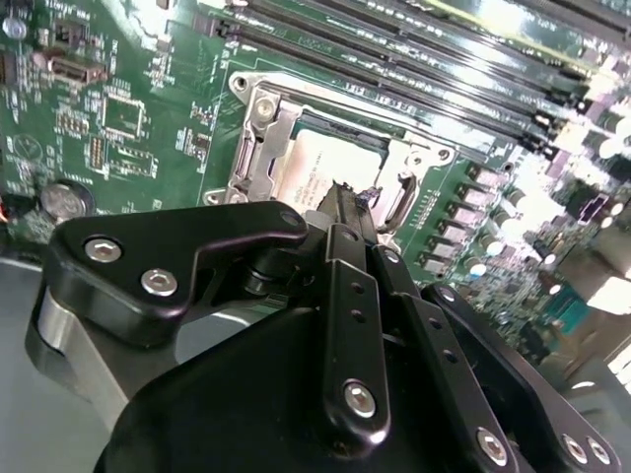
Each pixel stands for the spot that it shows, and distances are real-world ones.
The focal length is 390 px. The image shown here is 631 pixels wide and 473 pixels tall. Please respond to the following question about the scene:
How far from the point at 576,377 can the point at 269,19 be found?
0.766 feet

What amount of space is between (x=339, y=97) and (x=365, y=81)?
0.012 meters

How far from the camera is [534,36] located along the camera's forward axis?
0.151m

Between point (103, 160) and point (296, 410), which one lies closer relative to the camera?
point (296, 410)

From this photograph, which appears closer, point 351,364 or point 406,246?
point 351,364

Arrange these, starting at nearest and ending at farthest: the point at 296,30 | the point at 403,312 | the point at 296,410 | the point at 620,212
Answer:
the point at 296,410 → the point at 403,312 → the point at 296,30 → the point at 620,212

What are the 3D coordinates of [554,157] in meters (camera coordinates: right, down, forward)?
(0.098, -0.032, 0.158)

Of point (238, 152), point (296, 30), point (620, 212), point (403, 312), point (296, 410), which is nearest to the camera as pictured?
point (296, 410)

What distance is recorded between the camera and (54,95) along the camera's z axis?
163mm

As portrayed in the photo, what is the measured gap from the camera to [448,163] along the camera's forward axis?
17.8cm

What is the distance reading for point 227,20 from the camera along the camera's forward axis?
14.0 centimetres

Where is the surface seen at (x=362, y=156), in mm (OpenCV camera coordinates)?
(21, -34, 170)

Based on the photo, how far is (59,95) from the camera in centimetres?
16.3

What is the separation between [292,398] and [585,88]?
0.546ft

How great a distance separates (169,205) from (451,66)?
0.141 m

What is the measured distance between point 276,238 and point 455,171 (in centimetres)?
11.3

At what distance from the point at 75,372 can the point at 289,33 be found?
13.3 centimetres

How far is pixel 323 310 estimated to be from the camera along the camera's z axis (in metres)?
0.084

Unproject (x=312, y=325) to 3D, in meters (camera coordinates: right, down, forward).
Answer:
(0.000, 0.020, 0.085)

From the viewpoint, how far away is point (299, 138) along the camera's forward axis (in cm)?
16.5

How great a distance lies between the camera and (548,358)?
21.1cm

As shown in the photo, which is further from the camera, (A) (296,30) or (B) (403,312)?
(A) (296,30)

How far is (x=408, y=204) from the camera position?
0.182m
